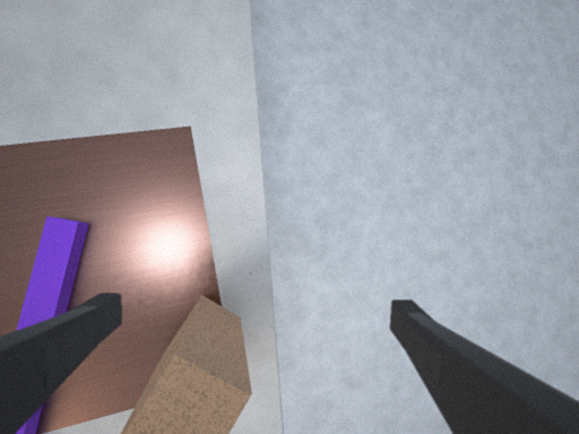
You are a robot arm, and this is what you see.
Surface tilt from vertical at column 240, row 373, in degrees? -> 0°.
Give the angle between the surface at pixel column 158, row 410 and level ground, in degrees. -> 0°.
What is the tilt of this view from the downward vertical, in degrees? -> 12°.
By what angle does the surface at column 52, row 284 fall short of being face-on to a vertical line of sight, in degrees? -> 0°.
